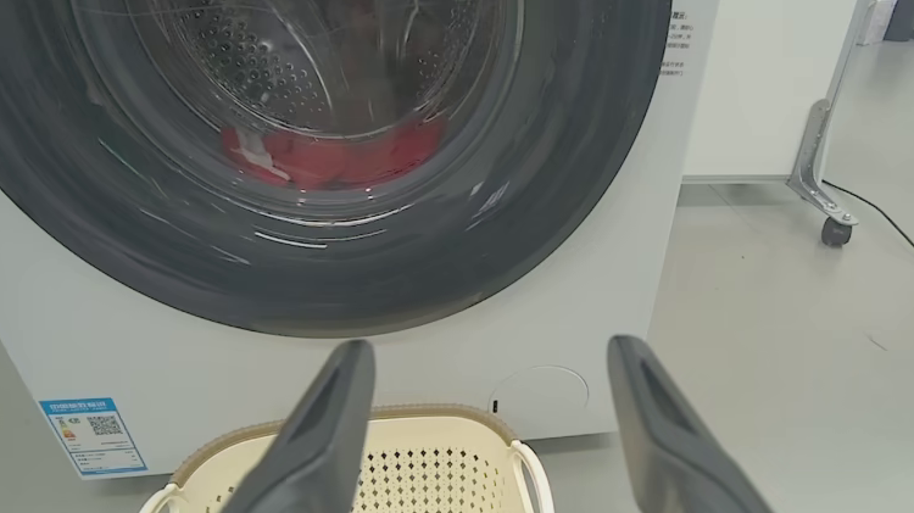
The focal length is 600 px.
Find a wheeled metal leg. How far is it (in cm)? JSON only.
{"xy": [803, 180], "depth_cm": 115.9}
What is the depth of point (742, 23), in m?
0.99
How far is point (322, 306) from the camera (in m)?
0.46
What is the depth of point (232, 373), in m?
0.53
